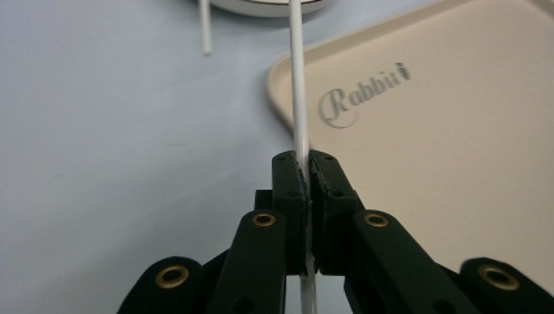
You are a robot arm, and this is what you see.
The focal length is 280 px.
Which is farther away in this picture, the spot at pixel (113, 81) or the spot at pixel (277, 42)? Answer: For the spot at pixel (113, 81) versus the spot at pixel (277, 42), the deeper object is the spot at pixel (277, 42).
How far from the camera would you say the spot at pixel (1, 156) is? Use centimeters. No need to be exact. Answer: Relative to the camera, the spot at pixel (1, 156) sits at a depth of 16 centimetres.
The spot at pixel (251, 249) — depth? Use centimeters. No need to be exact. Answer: The depth of the spot at pixel (251, 249) is 6 centimetres.
